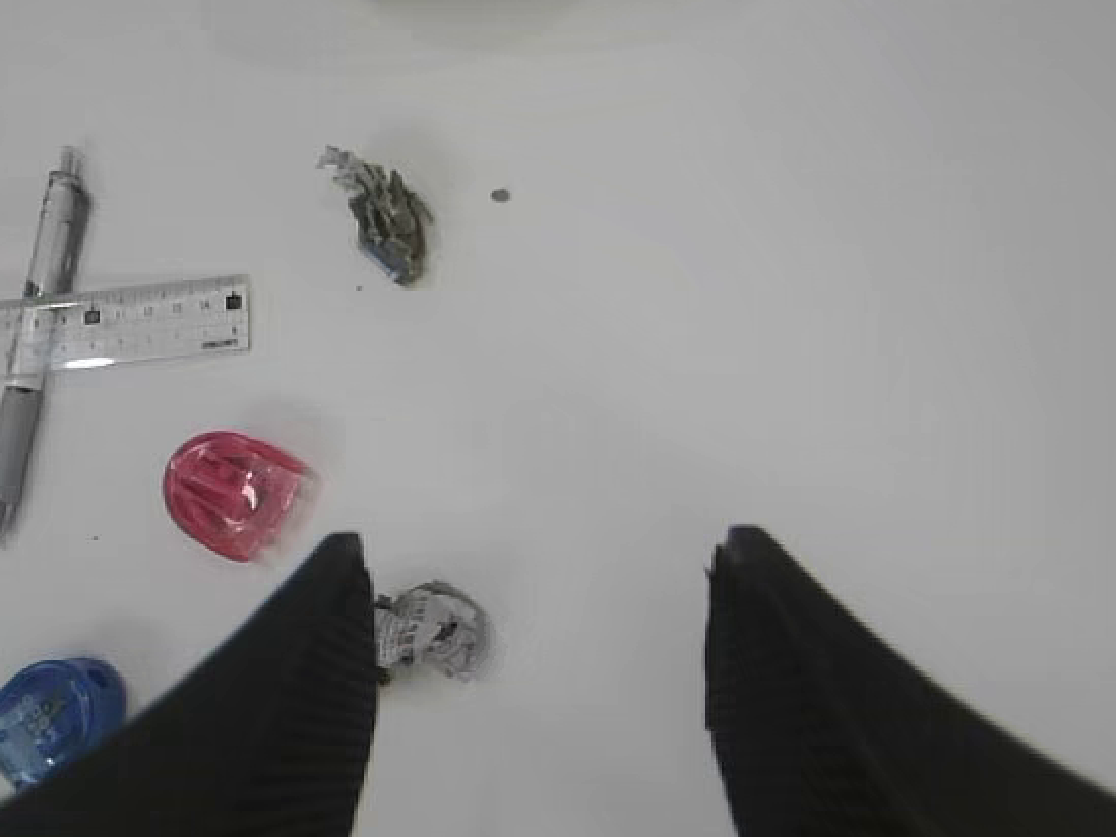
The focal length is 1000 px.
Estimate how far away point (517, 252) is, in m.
0.347
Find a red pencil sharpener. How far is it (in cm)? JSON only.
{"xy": [230, 488], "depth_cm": 32.7}
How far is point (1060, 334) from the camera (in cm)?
31.1
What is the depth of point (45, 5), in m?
0.407
